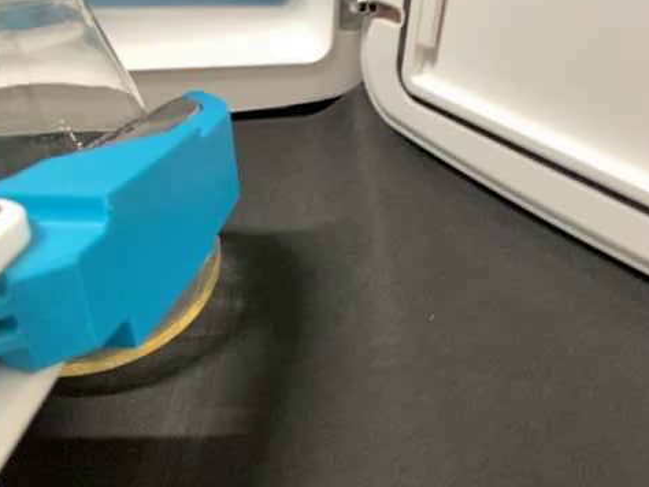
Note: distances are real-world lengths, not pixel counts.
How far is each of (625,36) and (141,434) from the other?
20.0 cm

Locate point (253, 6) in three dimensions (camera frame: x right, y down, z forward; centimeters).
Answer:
(-4.3, -14.6, 36.6)

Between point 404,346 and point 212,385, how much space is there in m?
0.06

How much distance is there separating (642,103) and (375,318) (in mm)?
120

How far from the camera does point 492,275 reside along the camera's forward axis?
22.7cm

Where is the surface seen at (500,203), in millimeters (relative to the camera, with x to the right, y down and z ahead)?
(79, -18, 265)

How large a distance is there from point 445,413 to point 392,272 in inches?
2.45

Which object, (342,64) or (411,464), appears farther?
(342,64)

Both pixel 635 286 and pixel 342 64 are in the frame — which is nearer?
pixel 635 286

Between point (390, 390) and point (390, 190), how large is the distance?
10.9 cm

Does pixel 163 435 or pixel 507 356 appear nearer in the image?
pixel 163 435

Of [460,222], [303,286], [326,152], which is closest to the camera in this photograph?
[303,286]

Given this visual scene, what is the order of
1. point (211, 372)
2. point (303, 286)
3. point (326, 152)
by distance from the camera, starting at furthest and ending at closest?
point (326, 152), point (303, 286), point (211, 372)

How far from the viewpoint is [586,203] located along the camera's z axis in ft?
0.76

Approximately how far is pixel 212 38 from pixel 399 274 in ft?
0.59

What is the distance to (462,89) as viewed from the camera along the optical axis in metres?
0.26

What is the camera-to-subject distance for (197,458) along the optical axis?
16.6cm

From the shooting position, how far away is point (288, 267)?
0.744 ft

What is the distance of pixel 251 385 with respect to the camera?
18.5 cm

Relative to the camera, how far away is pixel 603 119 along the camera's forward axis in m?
0.22

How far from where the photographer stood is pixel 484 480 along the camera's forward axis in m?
0.16

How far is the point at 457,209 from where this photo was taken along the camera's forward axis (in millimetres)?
259

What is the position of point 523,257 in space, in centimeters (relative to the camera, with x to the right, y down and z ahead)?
(8.0, 0.6, 23.7)
